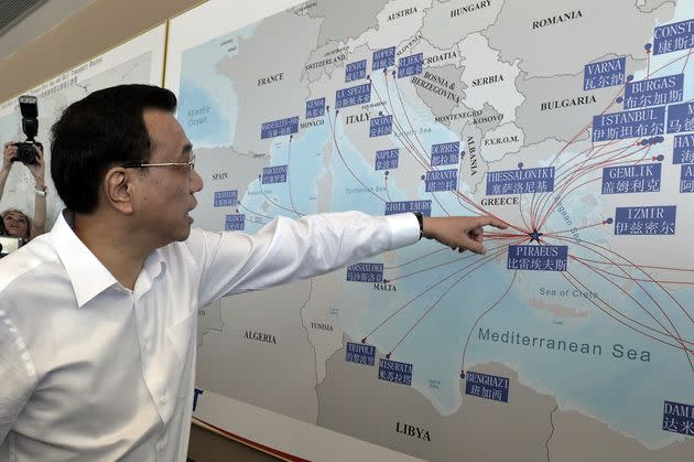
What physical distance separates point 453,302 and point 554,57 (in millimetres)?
550

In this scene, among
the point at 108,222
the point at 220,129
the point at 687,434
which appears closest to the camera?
the point at 687,434

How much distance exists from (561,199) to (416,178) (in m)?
0.35

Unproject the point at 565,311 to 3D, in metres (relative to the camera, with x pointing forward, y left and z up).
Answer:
(1.06, -0.42, -0.15)

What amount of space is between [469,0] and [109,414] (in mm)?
1134

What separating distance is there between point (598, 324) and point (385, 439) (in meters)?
0.58

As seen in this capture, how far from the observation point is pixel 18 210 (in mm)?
3312

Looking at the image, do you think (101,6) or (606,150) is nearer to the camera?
(606,150)

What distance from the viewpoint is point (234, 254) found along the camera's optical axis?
124 centimetres

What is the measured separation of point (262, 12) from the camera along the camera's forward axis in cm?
178

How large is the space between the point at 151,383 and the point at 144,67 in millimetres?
1695

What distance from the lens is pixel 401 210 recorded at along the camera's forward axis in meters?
1.35

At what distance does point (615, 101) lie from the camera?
3.36 ft

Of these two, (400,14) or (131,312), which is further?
(400,14)

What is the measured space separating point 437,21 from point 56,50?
2.71m

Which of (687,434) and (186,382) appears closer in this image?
(687,434)

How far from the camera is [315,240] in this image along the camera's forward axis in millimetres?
1212

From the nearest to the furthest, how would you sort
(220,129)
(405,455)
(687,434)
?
(687,434) → (405,455) → (220,129)

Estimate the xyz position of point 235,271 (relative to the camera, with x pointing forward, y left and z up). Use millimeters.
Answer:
(1248, 251, -91)

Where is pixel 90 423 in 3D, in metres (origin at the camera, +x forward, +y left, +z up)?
(1.01, 0.46, -0.35)

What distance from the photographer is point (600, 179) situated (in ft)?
3.40

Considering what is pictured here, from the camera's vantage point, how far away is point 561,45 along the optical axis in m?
1.10

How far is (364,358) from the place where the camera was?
1394 millimetres
